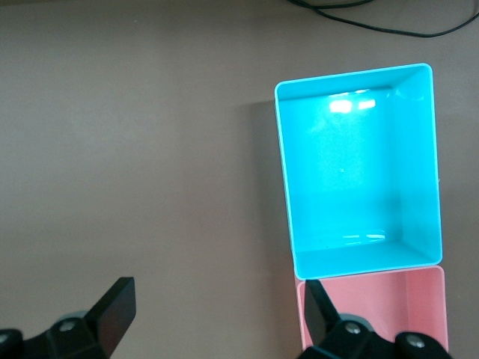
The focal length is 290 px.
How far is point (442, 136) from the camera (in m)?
0.54
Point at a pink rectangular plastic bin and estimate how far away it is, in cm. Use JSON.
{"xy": [398, 301], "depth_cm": 56.2}
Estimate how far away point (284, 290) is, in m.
0.57
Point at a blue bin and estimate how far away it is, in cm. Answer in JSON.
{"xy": [356, 131], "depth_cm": 54.1}
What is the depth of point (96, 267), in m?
0.58
